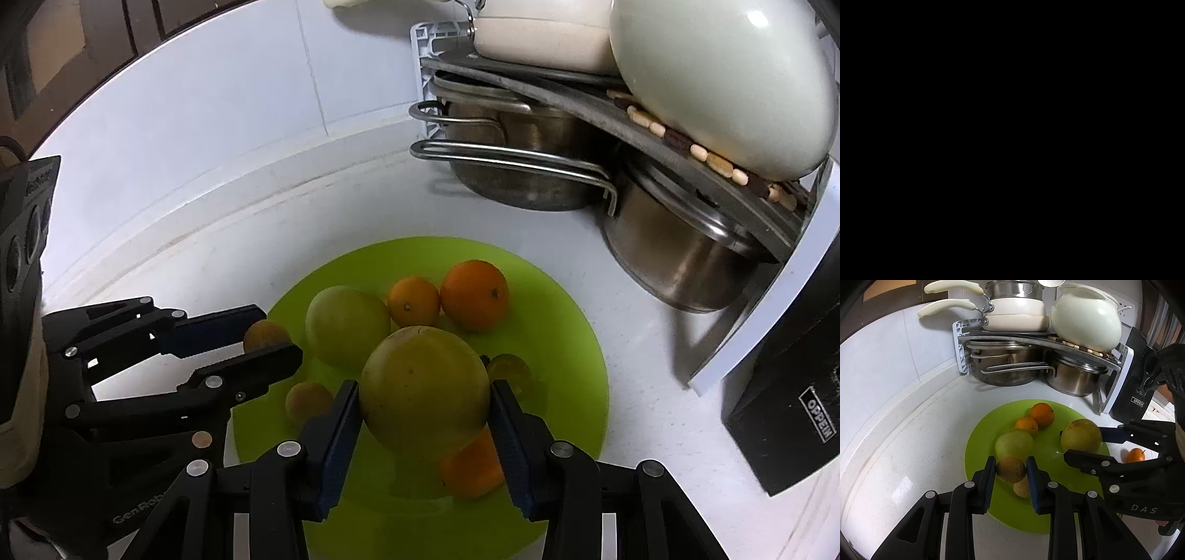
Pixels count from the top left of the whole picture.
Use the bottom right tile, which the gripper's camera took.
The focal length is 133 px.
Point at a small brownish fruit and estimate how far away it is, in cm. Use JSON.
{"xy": [1011, 469], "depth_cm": 11.0}
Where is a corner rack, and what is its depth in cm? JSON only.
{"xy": [1034, 338], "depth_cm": 21.6}
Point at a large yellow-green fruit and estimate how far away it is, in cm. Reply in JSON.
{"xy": [1081, 436], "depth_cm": 11.6}
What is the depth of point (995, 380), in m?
0.309
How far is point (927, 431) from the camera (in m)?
0.221
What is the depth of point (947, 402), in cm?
28.1
